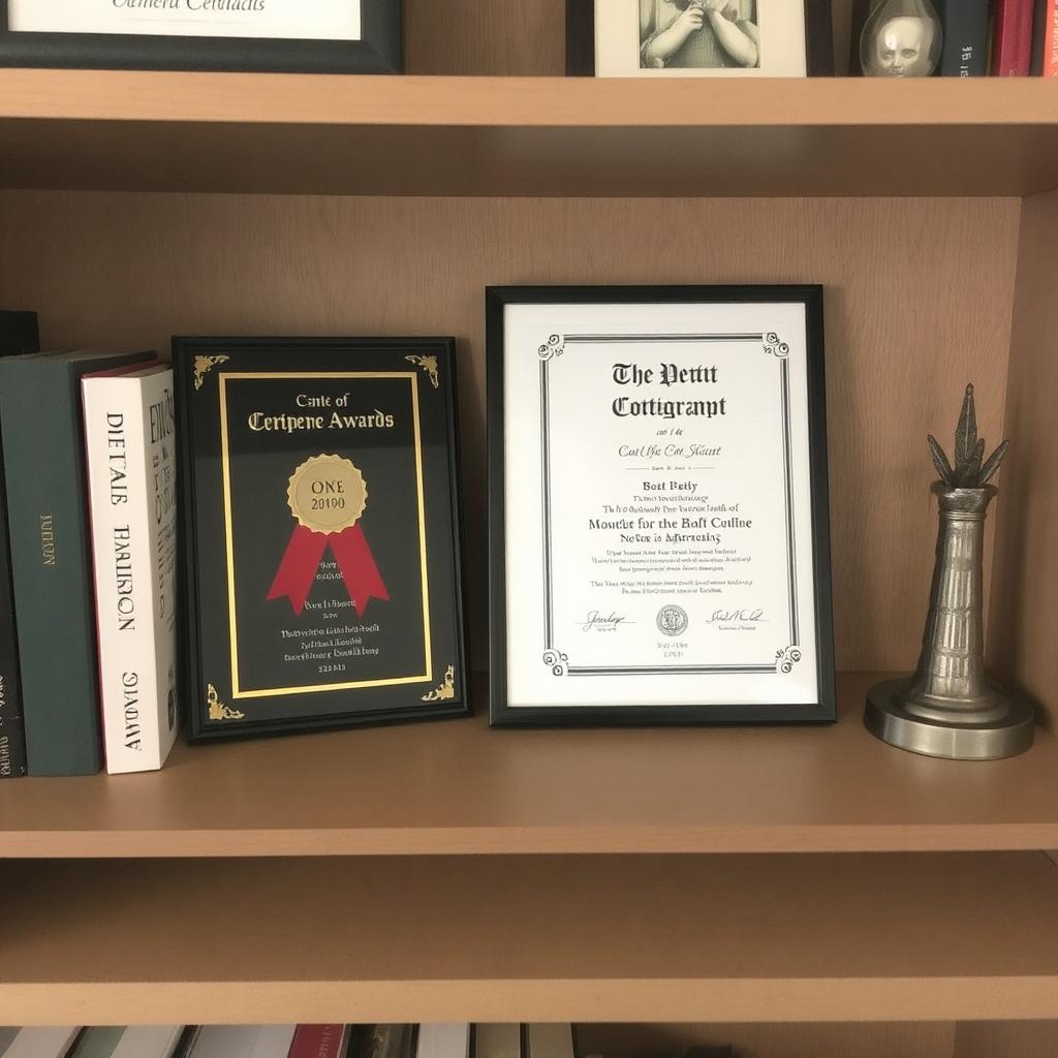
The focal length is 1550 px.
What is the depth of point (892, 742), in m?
1.061
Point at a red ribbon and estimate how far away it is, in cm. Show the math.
Location: (311, 559)
Edge pixels: (279, 566), (378, 568)
Apparent span = √((378 − 279)² + (568 − 566)²) = 99 px
Actual span ≈ 6.9 cm
Distance from the camera = focal length × actual span ÷ apparent span = 1550 × 6.9 ÷ 99 = 108.0 cm
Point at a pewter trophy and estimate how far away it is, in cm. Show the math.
Location: (956, 627)
Edge pixels: (950, 757), (968, 386)
Apparent span = √((968 − 950)² + (757 − 386)²) = 371 px
Actual span ≈ 25.2 cm
Distance from the camera = focal length × actual span ÷ apparent span = 1550 × 25.2 ÷ 371 = 105.3 cm
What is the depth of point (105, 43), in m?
0.927
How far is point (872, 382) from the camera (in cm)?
116.2
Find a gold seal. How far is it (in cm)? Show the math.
Location: (327, 494)
Edge pixels: (287, 494), (366, 493)
Apparent span = √((366 − 287)² + (494 − 493)²) = 79 px
Actual span ≈ 5.6 cm
Distance from the camera = focal length × actual span ÷ apparent span = 1550 × 5.6 ÷ 79 = 109.9 cm
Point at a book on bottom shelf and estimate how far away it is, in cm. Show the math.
Location: (132, 561)
Edge pixels: (129, 373), (138, 770)
Apparent span = √((138 − 129)² + (770 − 373)²) = 397 px
Actual span ≈ 25.3 cm
Distance from the camera = focal length × actual span ÷ apparent span = 1550 × 25.3 ÷ 397 = 98.8 cm
